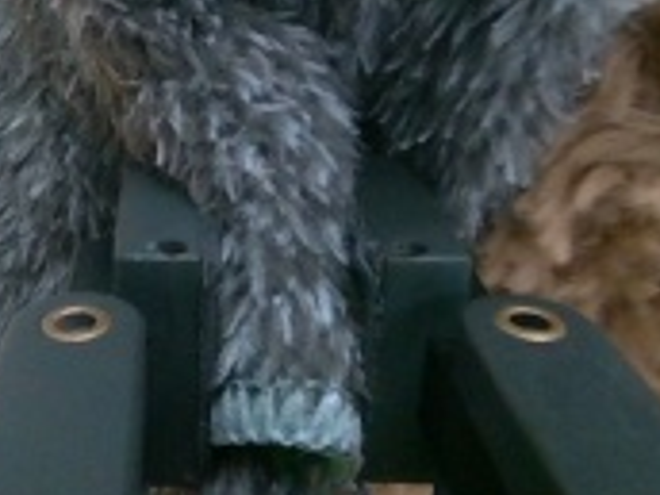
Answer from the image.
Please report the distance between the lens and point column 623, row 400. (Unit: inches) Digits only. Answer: 2.8
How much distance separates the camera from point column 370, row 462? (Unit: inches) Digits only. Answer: 3.5
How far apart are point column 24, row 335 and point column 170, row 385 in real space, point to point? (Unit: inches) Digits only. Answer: 0.6
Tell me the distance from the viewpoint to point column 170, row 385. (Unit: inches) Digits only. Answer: 3.2
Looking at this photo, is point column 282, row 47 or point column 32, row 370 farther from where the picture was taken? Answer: point column 282, row 47
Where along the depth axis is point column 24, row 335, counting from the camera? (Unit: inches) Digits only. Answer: 2.8
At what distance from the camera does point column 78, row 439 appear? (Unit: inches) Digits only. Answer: 2.4
